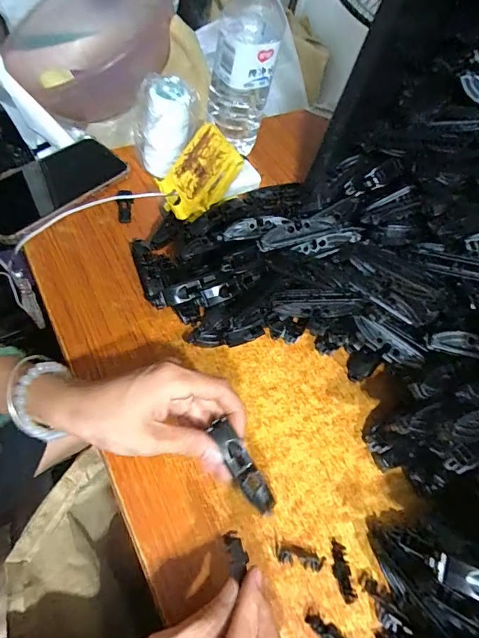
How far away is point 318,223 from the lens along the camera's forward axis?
0.372 metres

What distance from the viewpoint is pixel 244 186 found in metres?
0.479

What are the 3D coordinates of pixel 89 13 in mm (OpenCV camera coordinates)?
(-330, -671, 811)

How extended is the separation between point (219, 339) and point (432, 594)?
0.227 meters

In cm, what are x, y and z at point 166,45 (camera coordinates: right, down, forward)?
(-12.4, -47.2, 64.9)

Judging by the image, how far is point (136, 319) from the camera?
15.07 inches

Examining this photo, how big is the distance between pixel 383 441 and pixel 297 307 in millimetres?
131

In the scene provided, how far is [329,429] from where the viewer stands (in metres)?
0.369

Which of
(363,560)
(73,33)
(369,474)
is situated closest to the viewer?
(363,560)

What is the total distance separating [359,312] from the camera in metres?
0.356

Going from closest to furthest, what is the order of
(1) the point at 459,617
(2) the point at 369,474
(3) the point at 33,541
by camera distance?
(1) the point at 459,617 → (2) the point at 369,474 → (3) the point at 33,541

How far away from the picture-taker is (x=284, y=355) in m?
0.395

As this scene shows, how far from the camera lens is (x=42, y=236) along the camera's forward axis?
0.399 metres

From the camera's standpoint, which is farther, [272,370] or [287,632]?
[272,370]

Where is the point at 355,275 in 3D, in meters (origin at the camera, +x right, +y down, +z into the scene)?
(0.097, -0.037, 0.344)

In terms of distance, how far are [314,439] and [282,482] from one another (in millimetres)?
47

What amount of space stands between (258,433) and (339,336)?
0.367 feet

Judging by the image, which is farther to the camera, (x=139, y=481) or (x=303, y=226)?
(x=303, y=226)

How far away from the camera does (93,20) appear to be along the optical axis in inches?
32.14

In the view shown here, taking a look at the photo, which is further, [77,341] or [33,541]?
[33,541]

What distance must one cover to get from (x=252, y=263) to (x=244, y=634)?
260 millimetres

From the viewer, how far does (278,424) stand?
1.183 feet

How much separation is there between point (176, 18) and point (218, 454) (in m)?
0.727
